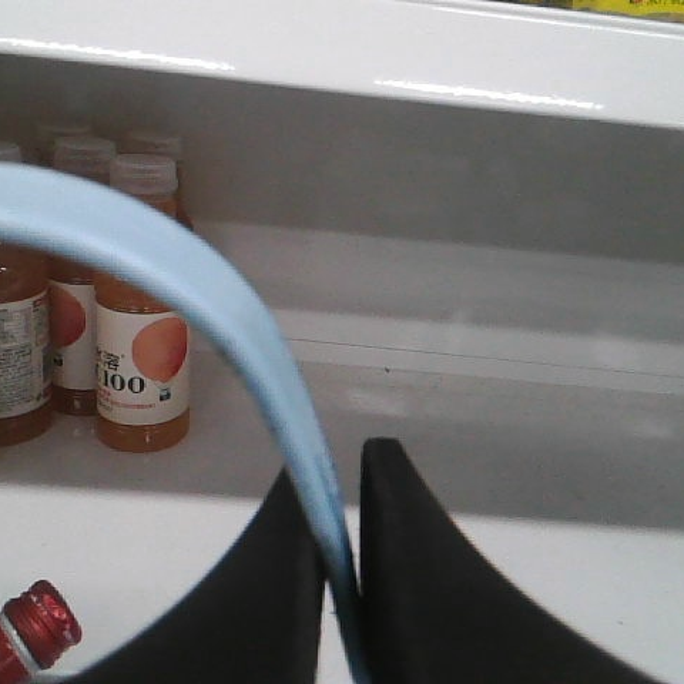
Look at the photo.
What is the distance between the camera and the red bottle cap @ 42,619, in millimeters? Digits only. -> 266
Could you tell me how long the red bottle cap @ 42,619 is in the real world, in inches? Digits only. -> 1
